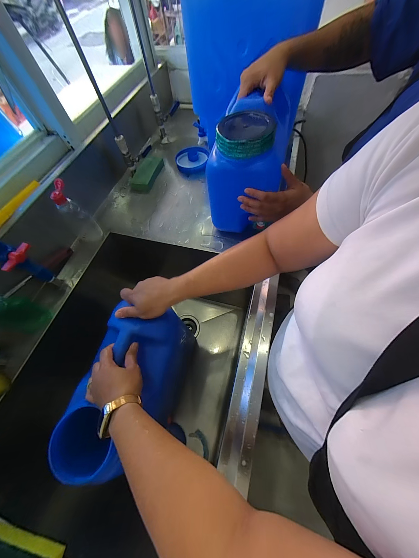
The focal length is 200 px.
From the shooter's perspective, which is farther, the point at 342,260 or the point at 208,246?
the point at 208,246

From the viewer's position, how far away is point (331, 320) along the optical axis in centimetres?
18.7

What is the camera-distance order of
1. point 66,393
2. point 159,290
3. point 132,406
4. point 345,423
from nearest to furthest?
point 345,423, point 132,406, point 159,290, point 66,393

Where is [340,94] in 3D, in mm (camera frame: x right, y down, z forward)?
(497, -700, 747)

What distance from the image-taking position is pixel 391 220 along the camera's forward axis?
16.0cm

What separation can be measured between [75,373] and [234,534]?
0.78 meters

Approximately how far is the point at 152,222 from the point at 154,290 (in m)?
0.31

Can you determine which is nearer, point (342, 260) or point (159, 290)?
point (342, 260)

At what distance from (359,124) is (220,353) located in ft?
3.58

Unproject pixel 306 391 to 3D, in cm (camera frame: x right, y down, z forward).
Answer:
(12.6, 14.6, 25.6)

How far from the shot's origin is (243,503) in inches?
7.40

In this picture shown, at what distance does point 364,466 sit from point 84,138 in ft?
2.83

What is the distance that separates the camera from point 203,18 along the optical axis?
482mm

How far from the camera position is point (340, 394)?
0.20m

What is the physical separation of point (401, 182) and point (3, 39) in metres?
0.73

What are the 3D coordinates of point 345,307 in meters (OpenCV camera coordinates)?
(0.123, 0.026, 0.179)

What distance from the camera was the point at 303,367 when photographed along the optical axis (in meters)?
0.27

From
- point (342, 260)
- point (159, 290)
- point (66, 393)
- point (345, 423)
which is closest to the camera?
point (345, 423)

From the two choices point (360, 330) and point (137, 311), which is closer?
point (360, 330)

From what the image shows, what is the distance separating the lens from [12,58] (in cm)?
42.1

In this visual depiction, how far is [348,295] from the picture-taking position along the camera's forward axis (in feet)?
0.59

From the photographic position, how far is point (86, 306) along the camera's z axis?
0.82 metres

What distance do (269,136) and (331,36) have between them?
30.5 centimetres
